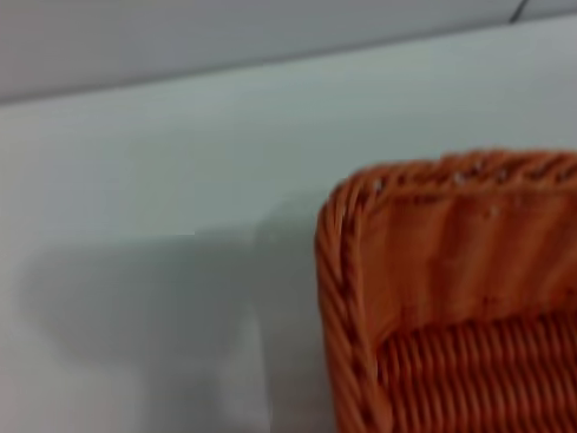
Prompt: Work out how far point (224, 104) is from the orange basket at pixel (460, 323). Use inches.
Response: Roughly 6.7 in in a straight line.

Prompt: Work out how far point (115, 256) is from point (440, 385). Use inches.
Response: Roughly 6.6 in in a straight line.

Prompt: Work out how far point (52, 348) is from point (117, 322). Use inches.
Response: Roughly 1.2 in in a straight line.

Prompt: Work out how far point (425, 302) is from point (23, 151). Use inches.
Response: Roughly 8.5 in in a straight line.

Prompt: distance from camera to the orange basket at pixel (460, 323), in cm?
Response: About 35.8 cm from the camera.

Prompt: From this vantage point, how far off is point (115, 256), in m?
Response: I'd estimate 0.350 m.

